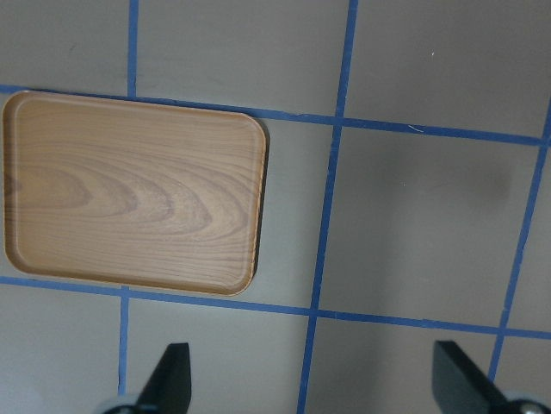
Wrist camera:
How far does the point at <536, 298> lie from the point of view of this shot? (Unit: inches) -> It's roughly 19.8 in from the lens.
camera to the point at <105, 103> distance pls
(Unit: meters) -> The depth is 0.467 m.
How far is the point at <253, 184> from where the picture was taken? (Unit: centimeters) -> Depth: 48.1 cm.
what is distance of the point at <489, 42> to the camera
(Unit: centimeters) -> 44.7 cm.
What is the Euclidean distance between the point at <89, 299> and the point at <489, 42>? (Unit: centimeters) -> They're about 57.2 cm apart.
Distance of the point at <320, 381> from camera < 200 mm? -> no
